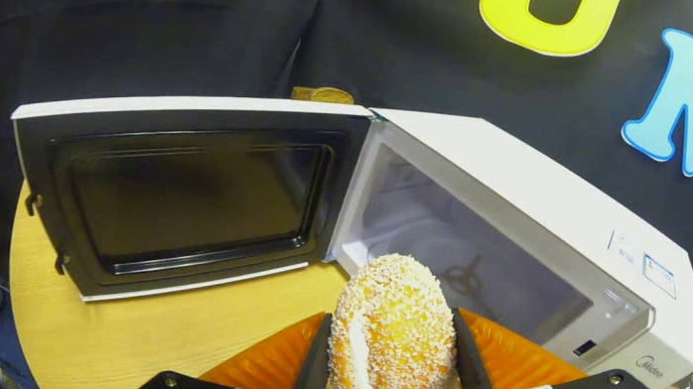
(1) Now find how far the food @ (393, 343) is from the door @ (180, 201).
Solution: 257 mm
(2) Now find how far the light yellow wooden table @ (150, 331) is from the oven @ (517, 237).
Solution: 380 mm
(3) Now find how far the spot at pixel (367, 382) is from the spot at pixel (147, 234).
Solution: 278 mm
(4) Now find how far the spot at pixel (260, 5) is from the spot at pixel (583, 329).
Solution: 1195 mm
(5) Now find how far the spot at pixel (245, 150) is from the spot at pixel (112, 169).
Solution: 127 mm
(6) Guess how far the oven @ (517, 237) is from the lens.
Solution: 217 mm
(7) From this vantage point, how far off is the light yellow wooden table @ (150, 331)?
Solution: 276 mm
